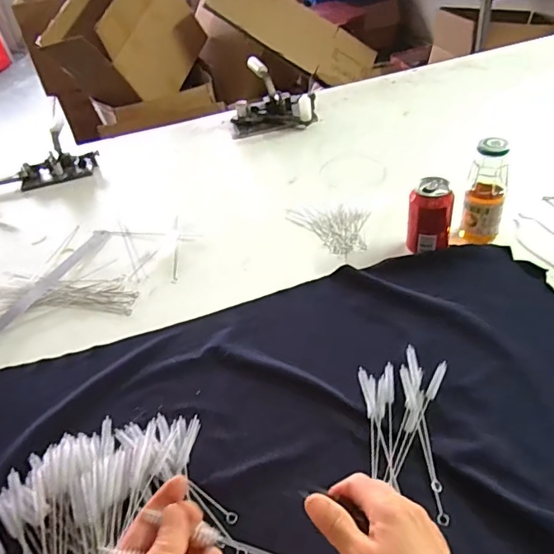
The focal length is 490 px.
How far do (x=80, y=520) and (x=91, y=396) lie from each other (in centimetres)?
17.1

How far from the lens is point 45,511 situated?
49.8 centimetres

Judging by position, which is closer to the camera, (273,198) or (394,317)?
(394,317)

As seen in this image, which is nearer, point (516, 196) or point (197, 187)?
point (516, 196)

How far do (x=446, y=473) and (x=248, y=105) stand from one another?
0.913 meters

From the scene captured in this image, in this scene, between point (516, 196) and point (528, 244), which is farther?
point (516, 196)

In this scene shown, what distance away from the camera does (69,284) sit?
79.2cm

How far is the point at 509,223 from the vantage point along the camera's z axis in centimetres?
79.0

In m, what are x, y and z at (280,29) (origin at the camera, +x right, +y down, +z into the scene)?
(0.014, -0.956, 1.872)

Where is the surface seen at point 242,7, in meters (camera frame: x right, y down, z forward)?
(-0.127, -0.998, 1.798)

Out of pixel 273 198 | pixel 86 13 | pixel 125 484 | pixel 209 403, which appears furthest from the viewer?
pixel 86 13

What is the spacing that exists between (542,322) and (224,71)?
1543mm

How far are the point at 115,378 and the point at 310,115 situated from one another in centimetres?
73.3

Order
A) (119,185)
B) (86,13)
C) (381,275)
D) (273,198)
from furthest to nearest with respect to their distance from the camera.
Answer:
1. (86,13)
2. (119,185)
3. (273,198)
4. (381,275)

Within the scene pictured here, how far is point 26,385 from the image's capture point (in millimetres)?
643

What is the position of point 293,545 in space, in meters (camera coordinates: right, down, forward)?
(0.017, 0.266, 0.480)

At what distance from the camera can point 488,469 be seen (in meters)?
0.504

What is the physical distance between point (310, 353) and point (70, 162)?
743 mm

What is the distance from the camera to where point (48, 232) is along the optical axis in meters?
0.919

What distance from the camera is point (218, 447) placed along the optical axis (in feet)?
1.805

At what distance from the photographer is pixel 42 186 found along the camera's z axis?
3.454ft

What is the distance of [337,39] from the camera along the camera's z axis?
199.1cm

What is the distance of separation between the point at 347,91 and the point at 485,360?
0.865 m
